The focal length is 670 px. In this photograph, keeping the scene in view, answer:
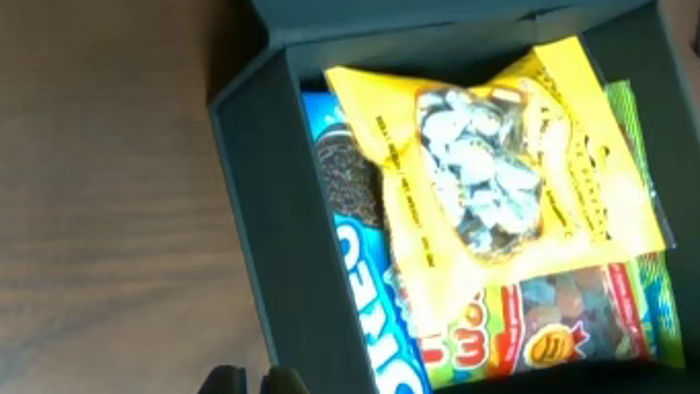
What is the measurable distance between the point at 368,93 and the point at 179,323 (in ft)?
0.405

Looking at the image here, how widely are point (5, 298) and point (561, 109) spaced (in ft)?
0.864

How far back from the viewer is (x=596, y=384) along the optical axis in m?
0.351

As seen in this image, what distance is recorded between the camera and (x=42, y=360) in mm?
248

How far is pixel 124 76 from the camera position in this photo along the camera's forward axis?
0.908 ft

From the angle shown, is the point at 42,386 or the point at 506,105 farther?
the point at 506,105

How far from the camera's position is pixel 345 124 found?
27.2cm

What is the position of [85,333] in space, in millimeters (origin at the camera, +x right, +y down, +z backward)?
(-106, 55, -257)

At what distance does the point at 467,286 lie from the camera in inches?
10.73

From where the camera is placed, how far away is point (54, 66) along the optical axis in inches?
10.35

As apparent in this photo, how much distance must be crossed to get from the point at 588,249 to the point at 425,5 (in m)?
0.141

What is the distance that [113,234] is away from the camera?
267mm

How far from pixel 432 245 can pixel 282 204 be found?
6.0 centimetres

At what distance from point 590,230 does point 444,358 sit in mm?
89

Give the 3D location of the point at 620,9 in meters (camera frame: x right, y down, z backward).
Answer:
(0.124, -0.087, -0.325)

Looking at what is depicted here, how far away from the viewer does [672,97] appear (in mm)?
330

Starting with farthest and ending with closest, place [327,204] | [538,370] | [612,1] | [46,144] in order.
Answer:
[538,370] → [612,1] → [46,144] → [327,204]

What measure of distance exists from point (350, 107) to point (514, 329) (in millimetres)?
132

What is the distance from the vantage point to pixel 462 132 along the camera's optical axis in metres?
0.297

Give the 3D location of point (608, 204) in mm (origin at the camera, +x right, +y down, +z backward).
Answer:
(120, 3, -336)

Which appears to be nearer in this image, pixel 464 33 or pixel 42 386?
pixel 42 386

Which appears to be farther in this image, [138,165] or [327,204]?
[138,165]

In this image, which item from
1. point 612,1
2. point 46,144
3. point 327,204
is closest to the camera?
point 327,204
